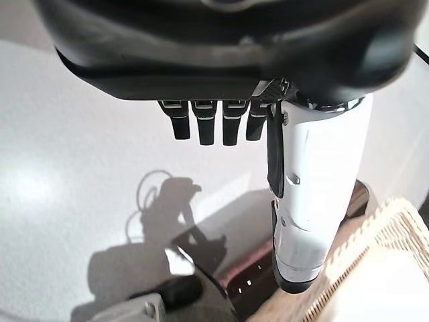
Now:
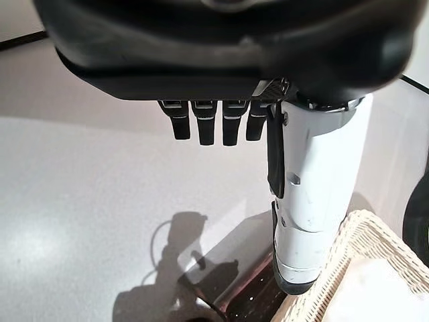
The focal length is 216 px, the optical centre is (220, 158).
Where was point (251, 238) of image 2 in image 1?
[252, 211]
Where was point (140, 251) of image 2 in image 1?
[136, 207]
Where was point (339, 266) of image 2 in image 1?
[356, 253]
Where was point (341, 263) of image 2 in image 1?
[359, 251]
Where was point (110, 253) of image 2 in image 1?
[105, 204]
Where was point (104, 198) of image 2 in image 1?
[103, 147]
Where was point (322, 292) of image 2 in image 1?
[336, 280]
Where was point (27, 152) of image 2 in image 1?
[23, 86]
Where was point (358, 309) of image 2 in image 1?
[373, 304]
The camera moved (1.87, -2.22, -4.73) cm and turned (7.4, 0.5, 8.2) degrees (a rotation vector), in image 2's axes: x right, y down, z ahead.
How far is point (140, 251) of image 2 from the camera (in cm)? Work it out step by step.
Match in image 1: (136, 207)
Lens distortion: small
With the camera's turn undone = (136, 207) rotated by (-7.4, -0.5, -8.2) degrees = (140, 250)
Shift in y = 250 - 251 = -1 px, too small to triangulate
Depth ≈ 56.5 cm
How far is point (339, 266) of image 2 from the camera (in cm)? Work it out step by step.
Match in image 1: (356, 253)
Lens distortion: small
With the camera's turn undone = (356, 253) rotated by (-7.4, -0.5, -8.2) degrees = (377, 266)
Shift in x = 377 - 339 = 38 px
Pixels from centre = 377 - 220 = 157 px
Depth = (focal length × move right - pixels from centre × move ahead) / shift = (216 × 1.87 - 157 × (-4.73)) / 38 = (403.92 - (-742.61)) / 38 = 1146.53 / 38 = 30.2 cm
